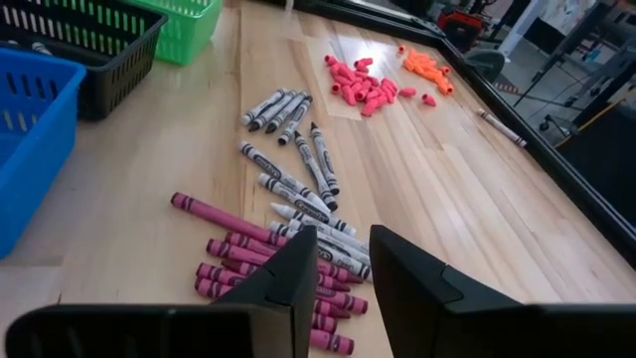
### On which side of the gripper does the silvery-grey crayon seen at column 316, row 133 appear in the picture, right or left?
left

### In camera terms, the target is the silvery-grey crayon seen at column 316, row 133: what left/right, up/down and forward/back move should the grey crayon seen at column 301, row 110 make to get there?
right by 15 mm / down by 26 mm / back by 19 mm

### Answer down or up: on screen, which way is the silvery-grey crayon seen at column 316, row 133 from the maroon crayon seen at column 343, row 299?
up

